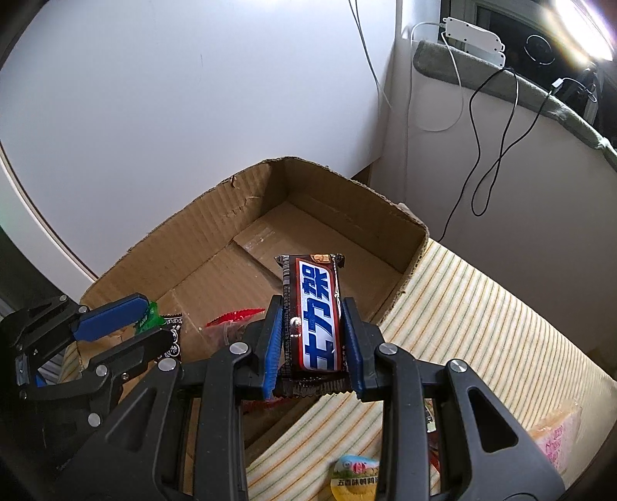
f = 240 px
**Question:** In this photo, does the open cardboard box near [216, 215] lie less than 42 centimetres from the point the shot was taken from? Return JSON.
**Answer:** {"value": true}

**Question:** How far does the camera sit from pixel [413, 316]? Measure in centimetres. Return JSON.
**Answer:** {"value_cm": 18.2}

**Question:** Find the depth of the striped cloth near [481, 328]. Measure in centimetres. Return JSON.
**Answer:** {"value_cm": 16.4}

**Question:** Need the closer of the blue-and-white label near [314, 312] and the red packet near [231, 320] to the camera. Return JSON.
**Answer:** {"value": "blue-and-white label"}

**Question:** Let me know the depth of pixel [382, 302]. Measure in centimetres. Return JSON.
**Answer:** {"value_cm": 18.6}

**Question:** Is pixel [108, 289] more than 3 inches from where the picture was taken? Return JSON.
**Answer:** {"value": true}

